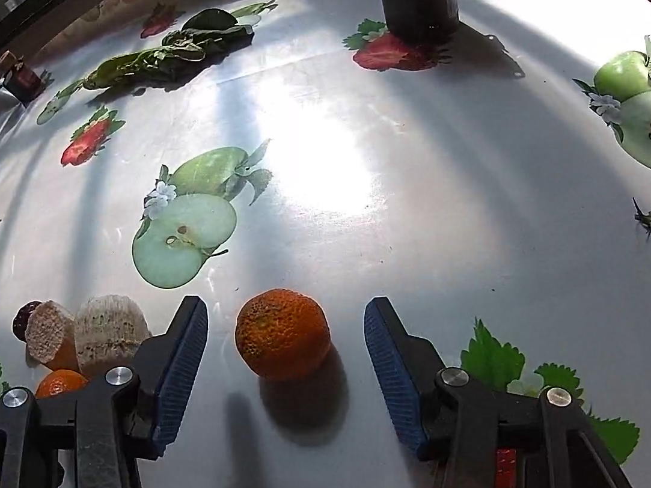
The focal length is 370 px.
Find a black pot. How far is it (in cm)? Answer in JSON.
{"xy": [421, 6], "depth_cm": 20.8}
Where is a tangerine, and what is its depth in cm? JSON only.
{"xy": [281, 326], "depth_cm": 10.8}
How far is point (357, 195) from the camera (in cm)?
16.2
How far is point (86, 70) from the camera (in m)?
0.458
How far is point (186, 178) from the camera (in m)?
0.209
